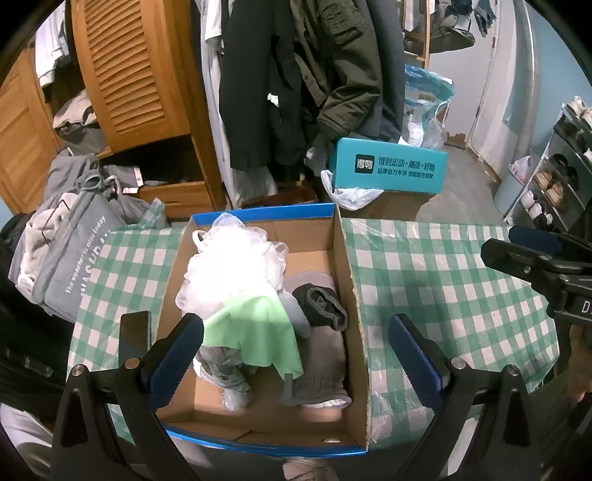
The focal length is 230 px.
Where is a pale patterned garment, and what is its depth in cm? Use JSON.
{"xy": [221, 369], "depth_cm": 23.1}
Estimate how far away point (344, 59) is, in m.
0.394
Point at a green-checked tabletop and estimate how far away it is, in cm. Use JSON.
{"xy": [436, 296], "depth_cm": 35.4}
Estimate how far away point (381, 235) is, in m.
0.413
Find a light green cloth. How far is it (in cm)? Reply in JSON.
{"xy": [255, 333], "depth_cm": 24.0}
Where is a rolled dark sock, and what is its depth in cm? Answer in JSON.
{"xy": [322, 306], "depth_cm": 25.8}
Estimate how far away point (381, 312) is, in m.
0.332
